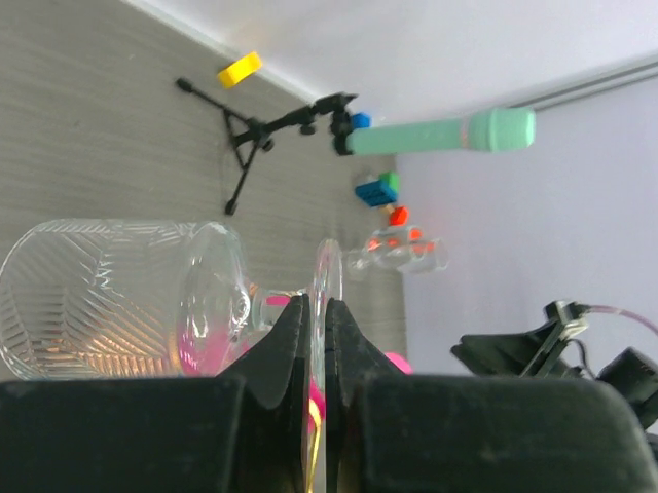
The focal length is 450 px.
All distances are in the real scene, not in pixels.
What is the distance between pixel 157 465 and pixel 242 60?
0.729 m

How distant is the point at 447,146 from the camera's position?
492mm

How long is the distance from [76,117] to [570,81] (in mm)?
859

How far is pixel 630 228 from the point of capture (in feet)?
2.675

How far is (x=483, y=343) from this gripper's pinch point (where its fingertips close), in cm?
48.5

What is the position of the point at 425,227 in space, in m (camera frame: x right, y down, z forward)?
(0.226, -0.045, 1.051)

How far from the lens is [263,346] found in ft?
0.315

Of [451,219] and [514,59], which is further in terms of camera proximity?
[451,219]

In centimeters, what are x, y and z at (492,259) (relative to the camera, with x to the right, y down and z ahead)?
(35.1, 2.7, 95.4)

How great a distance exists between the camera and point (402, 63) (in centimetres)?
77.4

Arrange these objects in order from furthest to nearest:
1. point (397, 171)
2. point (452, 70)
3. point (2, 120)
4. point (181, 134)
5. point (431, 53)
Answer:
point (397, 171), point (452, 70), point (431, 53), point (181, 134), point (2, 120)

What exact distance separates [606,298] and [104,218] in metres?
0.847

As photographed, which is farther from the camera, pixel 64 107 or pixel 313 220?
pixel 313 220

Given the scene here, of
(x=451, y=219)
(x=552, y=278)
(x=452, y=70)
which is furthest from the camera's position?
(x=451, y=219)

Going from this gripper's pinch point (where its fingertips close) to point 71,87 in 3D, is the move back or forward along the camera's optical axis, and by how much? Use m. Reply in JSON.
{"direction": "forward", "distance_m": 0.335}

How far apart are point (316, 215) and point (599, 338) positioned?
0.575 m

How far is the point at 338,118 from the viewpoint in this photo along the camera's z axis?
1.778 ft

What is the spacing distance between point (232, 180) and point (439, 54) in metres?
0.415

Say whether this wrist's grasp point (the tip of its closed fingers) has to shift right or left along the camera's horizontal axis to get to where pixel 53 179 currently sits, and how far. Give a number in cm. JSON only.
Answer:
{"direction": "left", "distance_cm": 28.2}

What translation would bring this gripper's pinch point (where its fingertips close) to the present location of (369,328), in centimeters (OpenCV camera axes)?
(8.7, 14.6, 74.8)

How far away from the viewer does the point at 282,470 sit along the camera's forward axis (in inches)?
2.41

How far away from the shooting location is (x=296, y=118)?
0.578m

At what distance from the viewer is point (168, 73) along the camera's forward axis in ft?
1.938

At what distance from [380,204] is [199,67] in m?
0.463

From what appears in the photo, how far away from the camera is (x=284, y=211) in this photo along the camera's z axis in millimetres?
740

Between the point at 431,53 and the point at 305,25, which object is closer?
the point at 305,25

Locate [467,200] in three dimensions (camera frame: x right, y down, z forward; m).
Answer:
(0.310, -0.103, 1.000)
